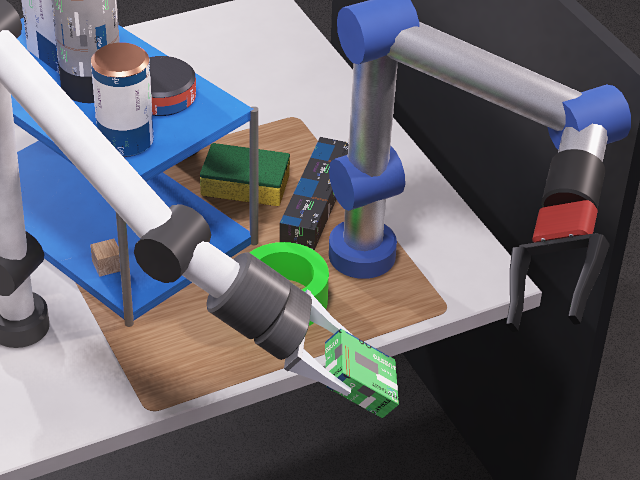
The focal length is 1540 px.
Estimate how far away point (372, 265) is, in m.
1.970
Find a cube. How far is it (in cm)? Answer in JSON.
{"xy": [105, 257], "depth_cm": 193.9}
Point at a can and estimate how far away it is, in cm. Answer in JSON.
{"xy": [171, 85], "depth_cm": 186.2}
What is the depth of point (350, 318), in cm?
193.4
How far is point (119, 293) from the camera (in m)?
1.935
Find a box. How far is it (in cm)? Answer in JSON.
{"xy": [312, 196], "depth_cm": 205.1}
